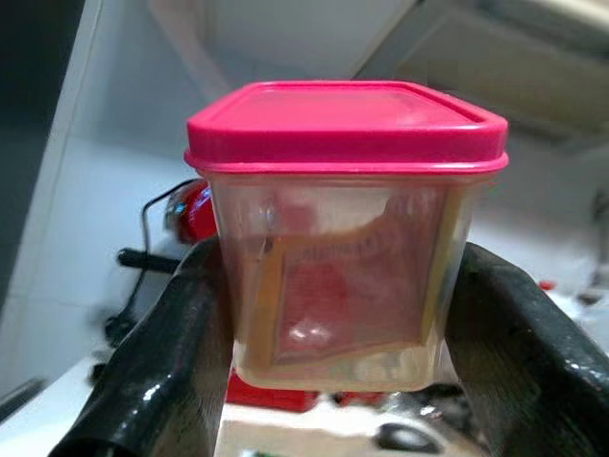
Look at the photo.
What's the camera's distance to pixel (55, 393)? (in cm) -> It's 42.5 cm away.
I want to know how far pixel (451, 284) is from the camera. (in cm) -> Depth: 8.4 cm.
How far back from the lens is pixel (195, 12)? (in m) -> Roughly 0.648 m.
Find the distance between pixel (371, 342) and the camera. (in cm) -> It's roughly 9.3 cm from the lens.
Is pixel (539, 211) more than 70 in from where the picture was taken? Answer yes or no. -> no
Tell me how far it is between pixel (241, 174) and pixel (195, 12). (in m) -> Estimated: 0.702 m.
